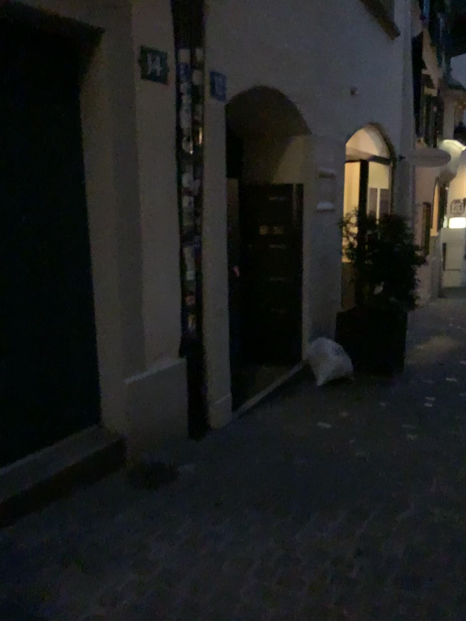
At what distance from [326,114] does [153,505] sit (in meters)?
3.81

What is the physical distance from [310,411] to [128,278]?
2.00 metres

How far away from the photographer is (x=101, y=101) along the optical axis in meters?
2.59

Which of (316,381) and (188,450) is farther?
(316,381)

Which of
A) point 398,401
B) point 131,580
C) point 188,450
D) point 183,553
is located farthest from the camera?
point 398,401

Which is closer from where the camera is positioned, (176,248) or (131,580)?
(131,580)

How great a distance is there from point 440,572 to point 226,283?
2081 mm

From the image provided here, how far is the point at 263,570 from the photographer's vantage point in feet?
6.83

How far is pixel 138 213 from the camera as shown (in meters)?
2.79

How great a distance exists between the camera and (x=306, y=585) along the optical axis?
2.02 metres

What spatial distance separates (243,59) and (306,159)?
1445mm

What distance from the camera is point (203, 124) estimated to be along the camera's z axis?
3.17m

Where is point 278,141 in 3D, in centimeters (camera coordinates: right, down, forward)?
(42, -154, 485)

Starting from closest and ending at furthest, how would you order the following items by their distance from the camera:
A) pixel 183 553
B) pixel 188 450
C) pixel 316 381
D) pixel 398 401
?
pixel 183 553
pixel 188 450
pixel 398 401
pixel 316 381

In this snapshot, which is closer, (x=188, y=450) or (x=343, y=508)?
(x=343, y=508)

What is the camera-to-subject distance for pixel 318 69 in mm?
4622

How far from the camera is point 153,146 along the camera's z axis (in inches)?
112

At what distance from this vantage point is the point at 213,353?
3536 mm

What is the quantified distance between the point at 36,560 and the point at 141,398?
104cm

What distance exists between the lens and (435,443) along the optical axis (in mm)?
3543

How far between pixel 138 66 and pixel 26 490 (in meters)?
2.12

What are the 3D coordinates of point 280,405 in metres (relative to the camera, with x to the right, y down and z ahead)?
(0.38, 0.75, 4.23)

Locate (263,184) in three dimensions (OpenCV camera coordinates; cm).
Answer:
(28, -117, 493)
